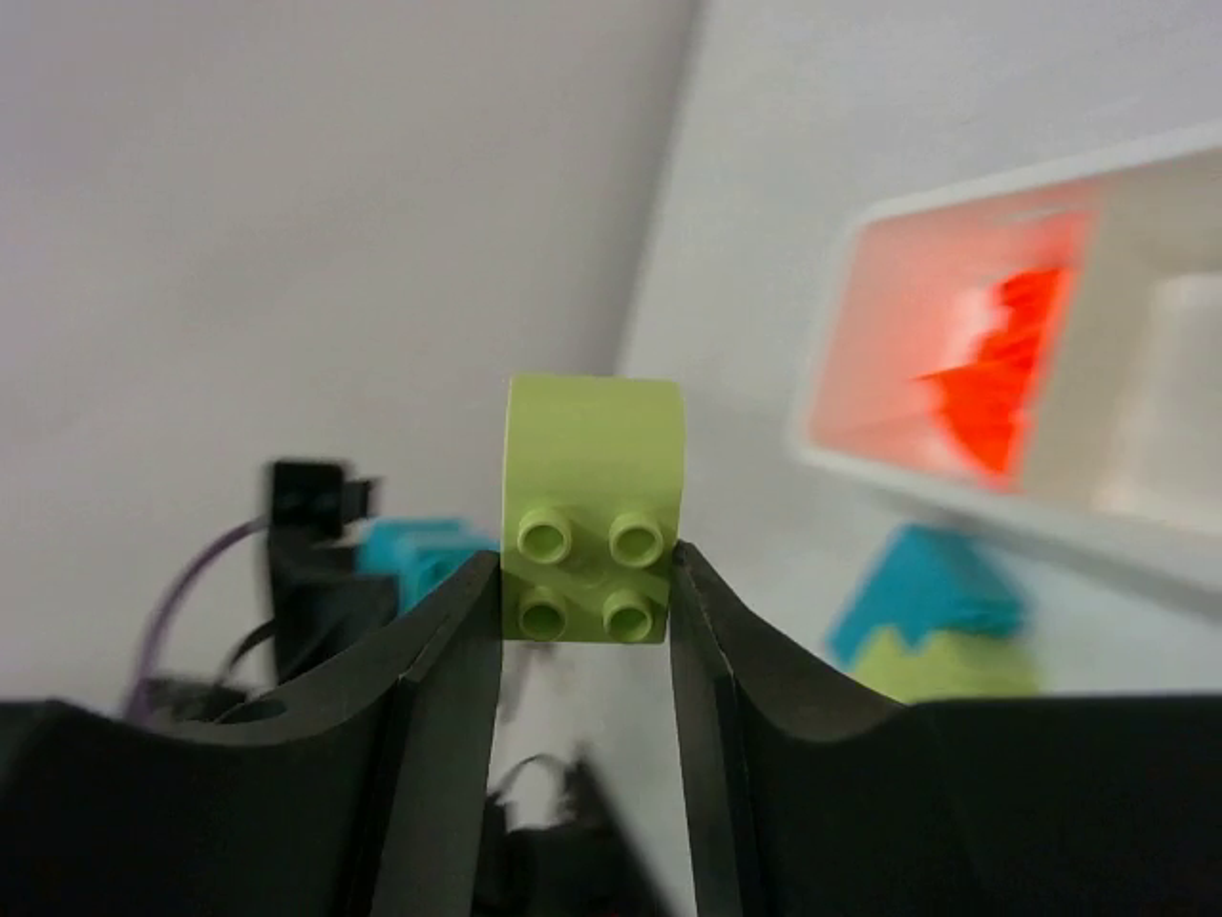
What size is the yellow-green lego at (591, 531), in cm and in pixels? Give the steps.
Actual size ≈ 4.9 cm
Edges: (587, 640), (597, 376)
Size in the image = √((597 - 587)² + (640 - 376)²) = 264 px
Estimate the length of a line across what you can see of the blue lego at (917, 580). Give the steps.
Actual size ≈ 4.0 cm
Edges: (907, 526), (928, 636)
Size in the image = √((928 - 907)² + (636 - 526)²) = 112 px
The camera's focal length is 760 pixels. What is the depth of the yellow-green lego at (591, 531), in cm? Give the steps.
Depth = focal length × actual size / size in the image = 760 × 4.9 / 264 = 14.1 cm
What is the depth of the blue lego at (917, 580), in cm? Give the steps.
Depth = focal length × actual size / size in the image = 760 × 4.0 / 112 = 27.1 cm
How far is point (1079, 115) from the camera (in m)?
0.272
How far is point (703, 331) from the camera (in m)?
0.554
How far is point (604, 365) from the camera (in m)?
0.773
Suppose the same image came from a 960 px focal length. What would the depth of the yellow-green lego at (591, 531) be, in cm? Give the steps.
Depth = focal length × actual size / size in the image = 960 × 4.9 / 264 = 17.8 cm
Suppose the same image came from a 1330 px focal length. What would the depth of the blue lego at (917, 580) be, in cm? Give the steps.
Depth = focal length × actual size / size in the image = 1330 × 4.0 / 112 = 47.5 cm
